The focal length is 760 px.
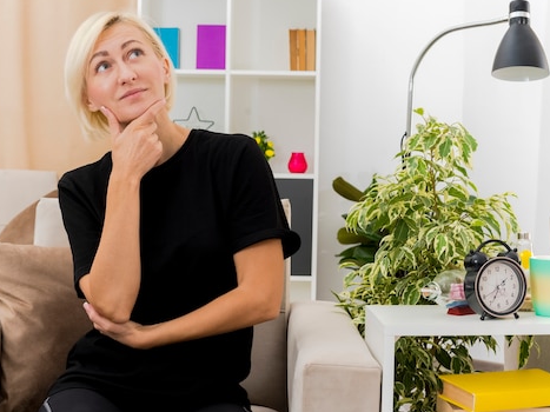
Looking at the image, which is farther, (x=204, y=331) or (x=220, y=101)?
(x=220, y=101)

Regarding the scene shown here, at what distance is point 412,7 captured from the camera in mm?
3687

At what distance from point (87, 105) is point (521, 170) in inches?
90.1

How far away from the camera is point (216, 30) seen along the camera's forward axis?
138 inches

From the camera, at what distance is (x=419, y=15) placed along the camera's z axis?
369 centimetres

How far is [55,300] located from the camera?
1625mm

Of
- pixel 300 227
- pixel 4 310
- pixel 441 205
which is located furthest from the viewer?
pixel 300 227

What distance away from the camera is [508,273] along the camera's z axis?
1.54m

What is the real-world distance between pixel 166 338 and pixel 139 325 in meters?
0.06

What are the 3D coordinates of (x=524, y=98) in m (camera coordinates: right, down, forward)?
(1.07, -0.46, 3.26)

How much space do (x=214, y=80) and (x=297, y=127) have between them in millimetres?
464

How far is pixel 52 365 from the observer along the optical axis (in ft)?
5.24

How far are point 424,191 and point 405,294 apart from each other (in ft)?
0.90

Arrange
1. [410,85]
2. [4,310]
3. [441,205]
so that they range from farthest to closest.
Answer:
[410,85], [441,205], [4,310]

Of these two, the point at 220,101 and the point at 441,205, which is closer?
the point at 441,205

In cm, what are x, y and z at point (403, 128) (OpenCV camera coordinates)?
(62, -38, 370)

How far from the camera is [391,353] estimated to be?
143 centimetres

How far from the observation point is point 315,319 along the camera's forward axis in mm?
1699

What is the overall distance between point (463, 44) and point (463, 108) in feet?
1.03

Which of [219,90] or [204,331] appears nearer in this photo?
[204,331]

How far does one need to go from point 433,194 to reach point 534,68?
634 mm

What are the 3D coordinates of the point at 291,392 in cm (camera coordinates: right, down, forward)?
(3, 36, 149)

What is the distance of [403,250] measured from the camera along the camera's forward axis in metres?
1.86
